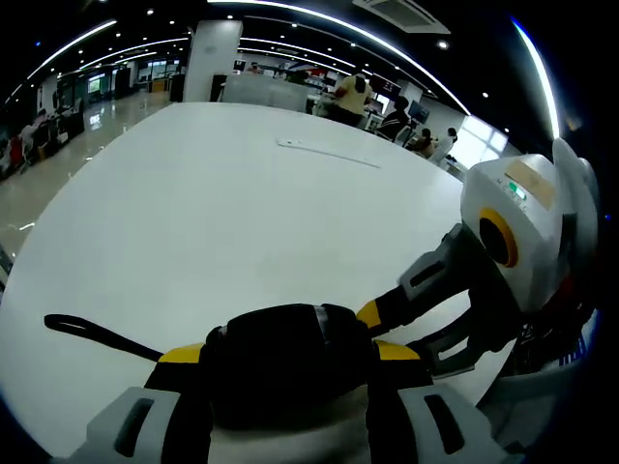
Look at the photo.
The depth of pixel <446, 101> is 378.3 centimeters.
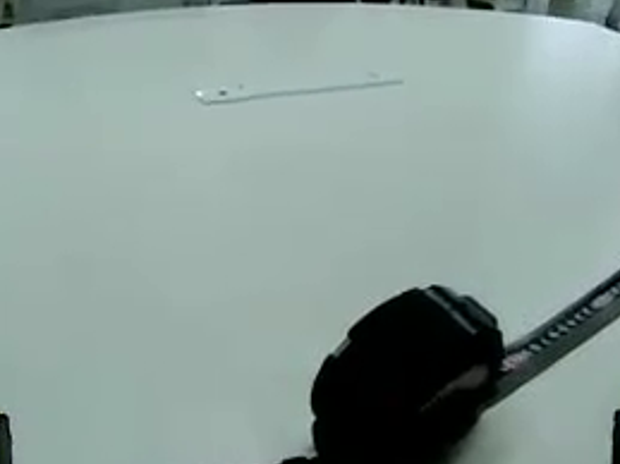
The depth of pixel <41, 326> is 27.6 centimeters.
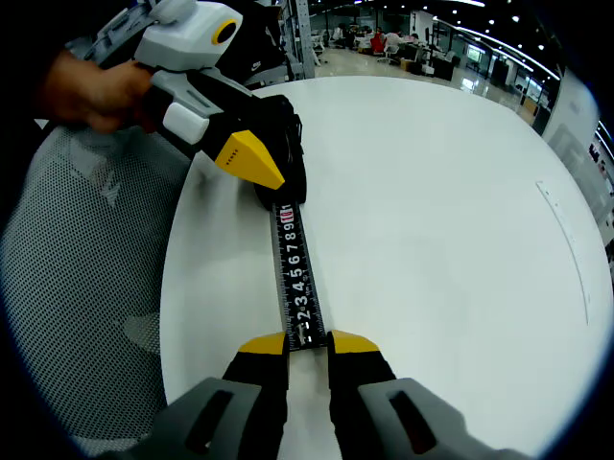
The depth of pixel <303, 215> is 17.5 centimeters.
